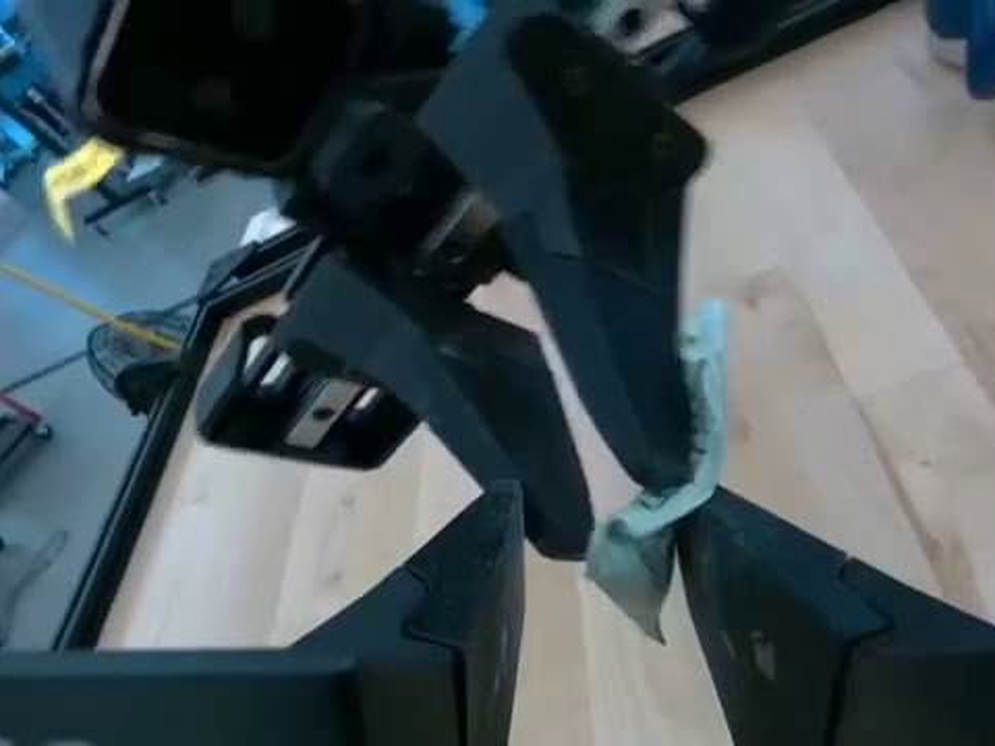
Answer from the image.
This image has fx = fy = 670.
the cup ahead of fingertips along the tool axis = 26.9 cm.
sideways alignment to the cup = Right 21.4 cm.
